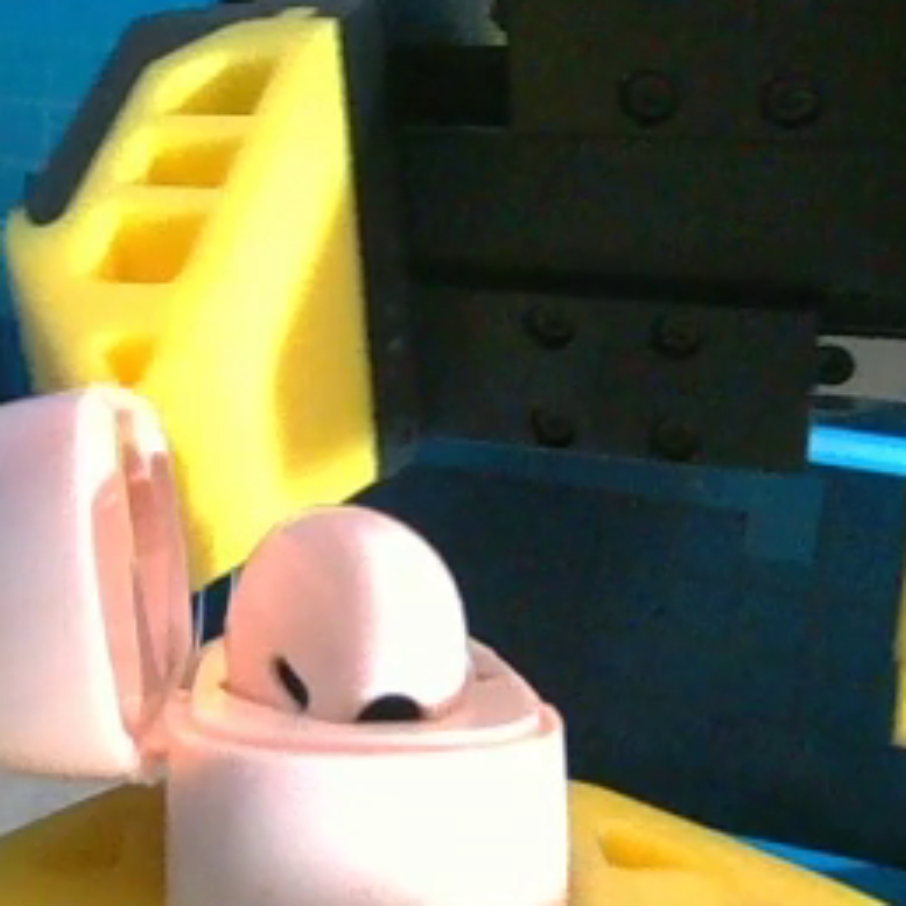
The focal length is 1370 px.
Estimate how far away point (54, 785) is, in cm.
68.9
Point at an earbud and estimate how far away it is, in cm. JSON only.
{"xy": [348, 613], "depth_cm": 6.6}
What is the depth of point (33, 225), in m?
0.132
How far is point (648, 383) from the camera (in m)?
0.172
